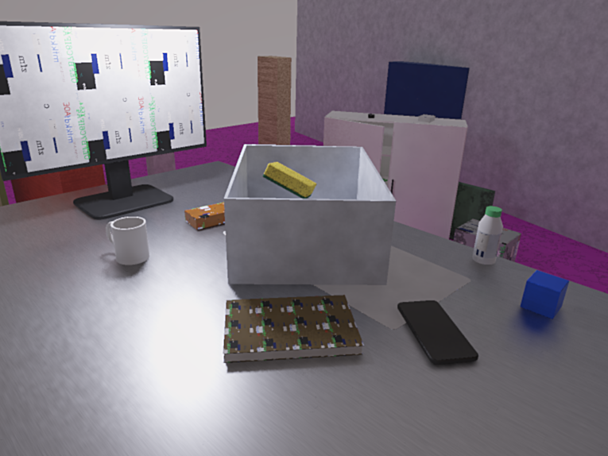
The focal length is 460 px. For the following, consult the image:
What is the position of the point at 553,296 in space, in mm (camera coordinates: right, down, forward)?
(419, 115, 765)

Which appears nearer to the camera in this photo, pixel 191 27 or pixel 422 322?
pixel 422 322

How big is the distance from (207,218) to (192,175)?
1.426 ft

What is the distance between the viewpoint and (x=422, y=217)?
2.72m

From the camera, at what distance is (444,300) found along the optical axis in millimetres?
823

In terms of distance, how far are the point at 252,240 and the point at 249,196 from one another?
0.40 meters

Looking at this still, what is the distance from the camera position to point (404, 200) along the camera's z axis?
271.0cm

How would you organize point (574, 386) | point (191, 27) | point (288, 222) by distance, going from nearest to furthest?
point (574, 386)
point (288, 222)
point (191, 27)

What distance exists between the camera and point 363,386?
2.034 ft

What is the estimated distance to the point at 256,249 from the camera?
82.9cm

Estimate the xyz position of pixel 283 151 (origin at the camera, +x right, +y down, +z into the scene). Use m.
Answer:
(-0.053, -0.195, 1.158)

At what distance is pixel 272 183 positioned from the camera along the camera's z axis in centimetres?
119.2

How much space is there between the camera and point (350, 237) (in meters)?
0.82

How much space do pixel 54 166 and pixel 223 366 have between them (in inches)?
28.67

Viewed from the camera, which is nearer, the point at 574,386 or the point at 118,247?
the point at 574,386

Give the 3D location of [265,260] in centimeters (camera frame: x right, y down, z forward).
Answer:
(-7.2, 5.9, 83.8)

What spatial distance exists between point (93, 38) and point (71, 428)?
2.864 feet

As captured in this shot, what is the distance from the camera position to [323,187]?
1201mm

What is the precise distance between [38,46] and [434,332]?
0.99 metres

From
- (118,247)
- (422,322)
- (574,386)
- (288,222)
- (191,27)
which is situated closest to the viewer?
(574,386)

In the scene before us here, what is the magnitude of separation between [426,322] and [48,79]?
949mm

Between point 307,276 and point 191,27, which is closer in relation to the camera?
point 307,276

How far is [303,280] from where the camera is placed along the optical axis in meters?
0.86
